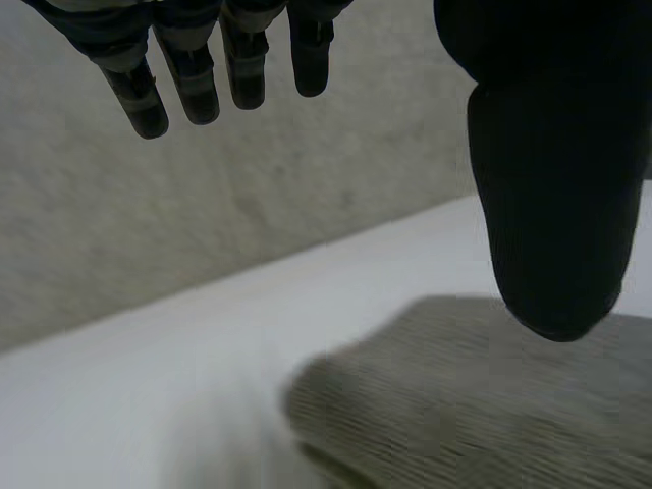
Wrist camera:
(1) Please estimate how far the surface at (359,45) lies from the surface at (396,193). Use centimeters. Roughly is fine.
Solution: About 28 cm, straight-line.
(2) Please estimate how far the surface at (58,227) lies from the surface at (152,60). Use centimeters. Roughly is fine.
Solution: About 28 cm, straight-line.
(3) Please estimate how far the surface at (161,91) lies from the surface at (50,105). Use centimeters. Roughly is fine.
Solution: About 15 cm, straight-line.
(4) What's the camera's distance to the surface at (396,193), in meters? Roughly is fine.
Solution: Close to 0.79 m.
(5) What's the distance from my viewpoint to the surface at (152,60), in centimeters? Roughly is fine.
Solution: Roughly 58 cm.
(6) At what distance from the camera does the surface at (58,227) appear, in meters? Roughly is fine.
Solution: It's 0.57 m away.
